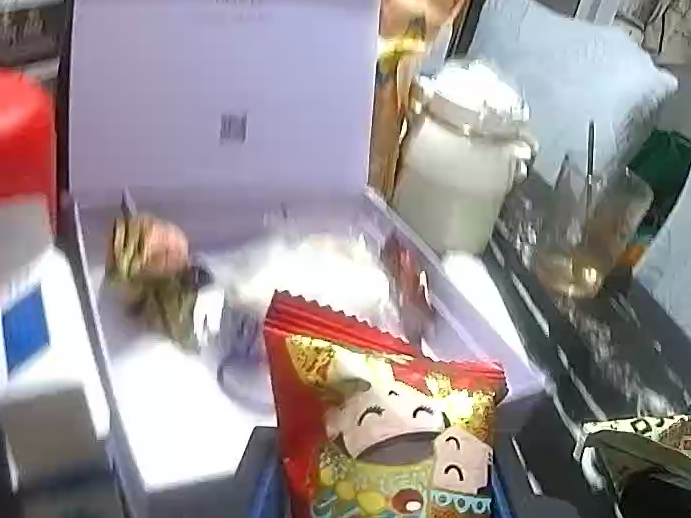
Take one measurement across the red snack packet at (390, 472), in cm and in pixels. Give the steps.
Actual size ~ 3.5 cm
Edges: (285, 470), (488, 474)
Size in pixels = sqrt((488 - 285)**2 + (474 - 470)**2) = 203 px
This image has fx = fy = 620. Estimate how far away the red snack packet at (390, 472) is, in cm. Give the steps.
Distance = focal length * actual size / size in pixels = 620 * 3.5 / 203 = 10.7 cm
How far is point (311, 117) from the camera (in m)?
0.430
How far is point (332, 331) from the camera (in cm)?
11.0
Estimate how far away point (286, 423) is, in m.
0.105
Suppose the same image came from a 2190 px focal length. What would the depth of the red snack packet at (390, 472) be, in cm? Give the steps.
Distance = focal length * actual size / size in pixels = 2190 * 3.5 / 203 = 37.8 cm
